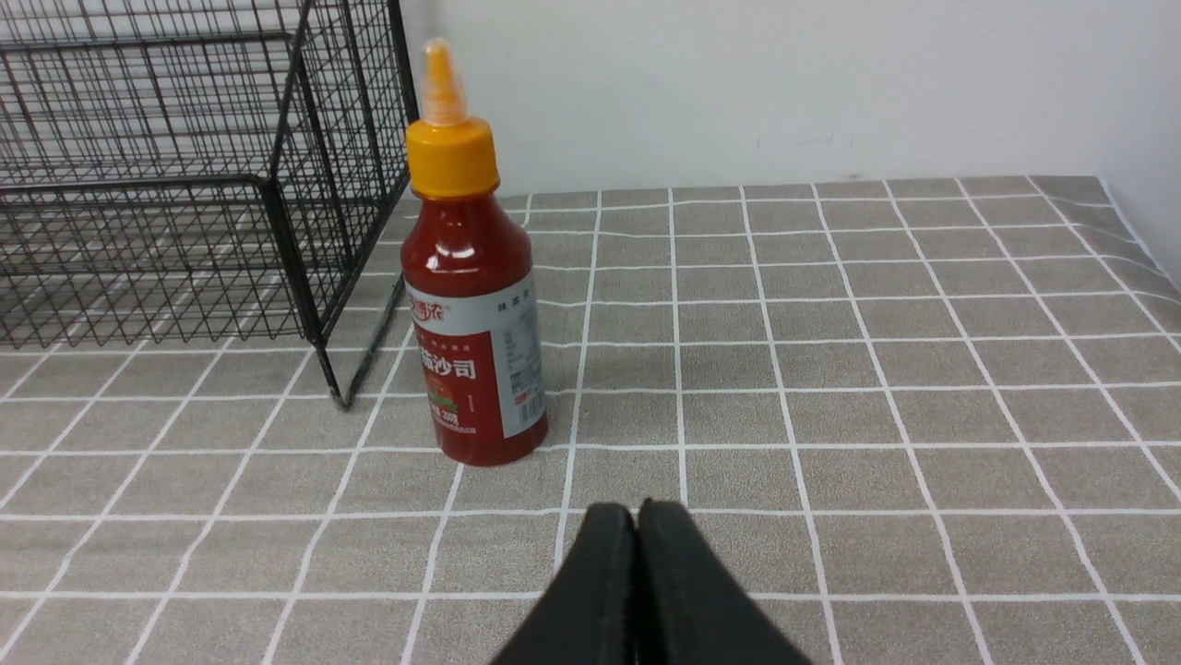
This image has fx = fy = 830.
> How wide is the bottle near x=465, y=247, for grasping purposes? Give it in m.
Somewhere near 0.049 m.
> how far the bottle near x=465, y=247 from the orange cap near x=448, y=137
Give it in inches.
approx 1.6 in
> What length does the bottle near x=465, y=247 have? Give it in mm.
around 173 mm
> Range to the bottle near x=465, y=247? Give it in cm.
The depth is 31.2 cm.
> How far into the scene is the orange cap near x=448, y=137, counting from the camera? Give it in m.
Depth: 0.295 m.
